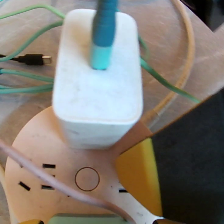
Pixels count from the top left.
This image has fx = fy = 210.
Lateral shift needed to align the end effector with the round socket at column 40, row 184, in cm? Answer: 2.4 centimetres to the left or so.
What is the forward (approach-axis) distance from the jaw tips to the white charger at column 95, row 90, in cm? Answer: 0.6 centimetres from the fingertips.
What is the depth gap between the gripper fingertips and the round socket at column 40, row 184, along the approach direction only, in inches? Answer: I'd say 1.0 inches.
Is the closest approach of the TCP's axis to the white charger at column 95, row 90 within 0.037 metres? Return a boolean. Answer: false
